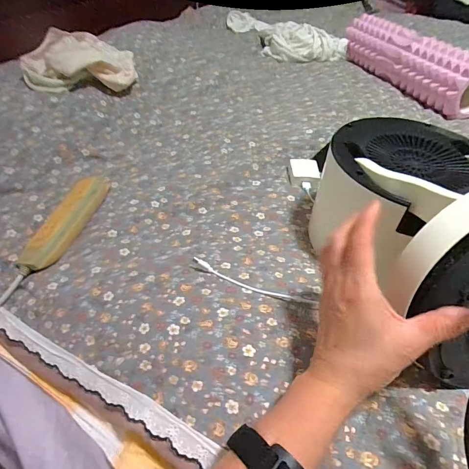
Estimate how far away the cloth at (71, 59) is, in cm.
65.1
